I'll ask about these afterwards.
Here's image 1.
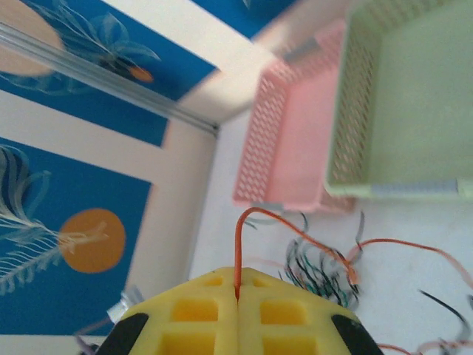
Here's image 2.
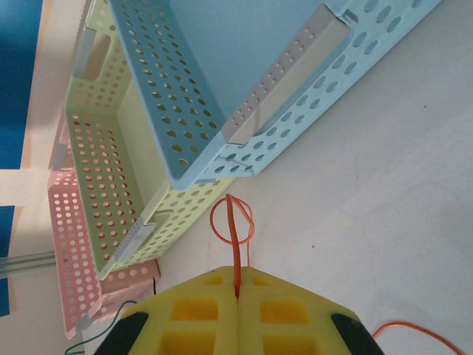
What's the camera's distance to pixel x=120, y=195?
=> I'd say 409 millimeters.
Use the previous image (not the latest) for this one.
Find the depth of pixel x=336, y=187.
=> Depth: 349 millimeters.
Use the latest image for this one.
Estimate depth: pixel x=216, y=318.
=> 70 millimeters.
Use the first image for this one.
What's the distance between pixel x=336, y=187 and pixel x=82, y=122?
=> I get 679 millimeters.
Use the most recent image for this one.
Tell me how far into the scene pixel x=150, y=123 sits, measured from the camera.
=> It's roughly 228 millimeters from the lens.
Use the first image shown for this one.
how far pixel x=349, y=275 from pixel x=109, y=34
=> I get 667 millimeters.
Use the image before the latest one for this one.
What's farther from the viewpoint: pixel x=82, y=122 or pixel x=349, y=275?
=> Pixel x=82, y=122, it's more distant.
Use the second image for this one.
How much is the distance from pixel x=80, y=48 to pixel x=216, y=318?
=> Estimated: 431 millimeters.
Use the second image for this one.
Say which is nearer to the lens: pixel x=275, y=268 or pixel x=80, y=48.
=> Should be pixel x=275, y=268.
